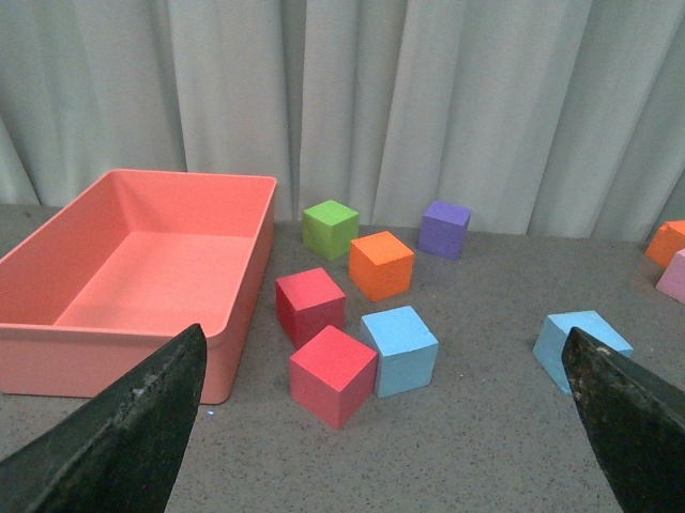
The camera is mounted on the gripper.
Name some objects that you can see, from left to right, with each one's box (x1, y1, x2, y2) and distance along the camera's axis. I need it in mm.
1. pink plastic bin: [0, 170, 276, 404], 607 mm
2. gray curtain: [0, 0, 685, 240], 629 mm
3. pink cube: [276, 267, 346, 348], 460 mm
4. pink cube: [290, 326, 377, 430], 379 mm
5. green cube: [303, 200, 360, 261], 605 mm
6. orange cube: [349, 231, 414, 301], 527 mm
7. light blue cube: [360, 306, 439, 398], 406 mm
8. purple cube: [418, 201, 472, 260], 632 mm
9. light blue cube: [533, 311, 634, 394], 463 mm
10. orange cube: [645, 220, 685, 268], 652 mm
11. pink cube: [656, 249, 685, 304], 600 mm

